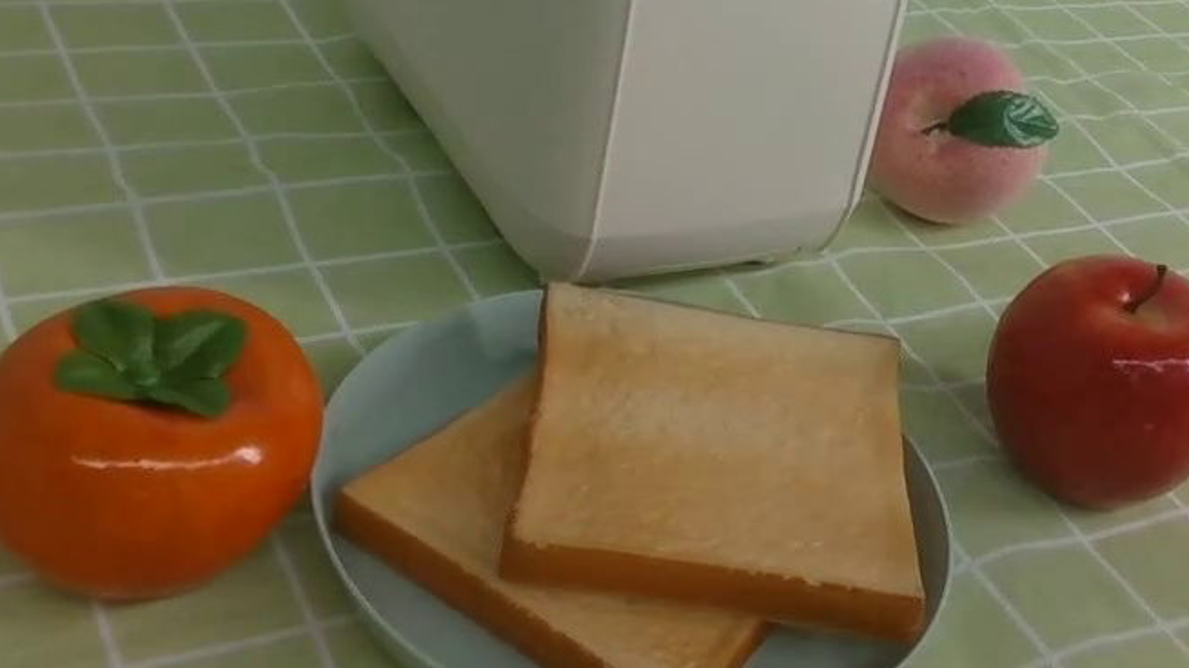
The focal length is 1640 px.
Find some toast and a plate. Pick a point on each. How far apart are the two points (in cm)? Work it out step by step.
Toast: pixel (716, 447), depth ≈ 47.2 cm
Plate: pixel (458, 356), depth ≈ 51.3 cm
Difference in the image plane ≈ 8.4 cm
Depth difference = 51.3 − 47.2 = 4.1 cm
Total distance = √(difference in the image plane² + depth difference²) = √(8.4² + 4.1²) = 9.3 cm
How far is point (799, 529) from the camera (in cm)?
45.1
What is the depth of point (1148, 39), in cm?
94.0
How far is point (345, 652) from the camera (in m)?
0.417
